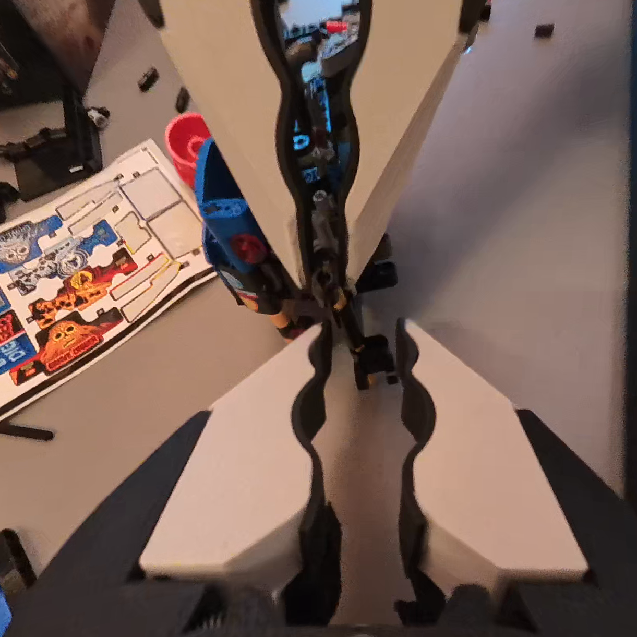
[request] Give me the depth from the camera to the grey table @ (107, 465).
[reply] 7.4 inches
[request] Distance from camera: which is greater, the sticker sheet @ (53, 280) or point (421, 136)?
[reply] the sticker sheet @ (53, 280)
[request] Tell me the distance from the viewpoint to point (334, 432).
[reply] 6.8 inches
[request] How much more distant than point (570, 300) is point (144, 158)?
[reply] 3.5 inches
